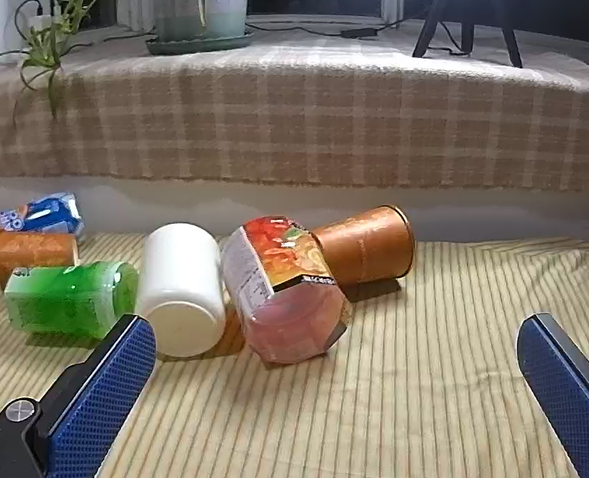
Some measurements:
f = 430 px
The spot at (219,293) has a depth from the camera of 326 mm.
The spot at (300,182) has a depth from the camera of 462 mm.
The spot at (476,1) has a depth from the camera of 951 mm.
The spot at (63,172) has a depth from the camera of 492 mm.
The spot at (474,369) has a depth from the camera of 303 mm.
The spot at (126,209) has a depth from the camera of 506 mm.
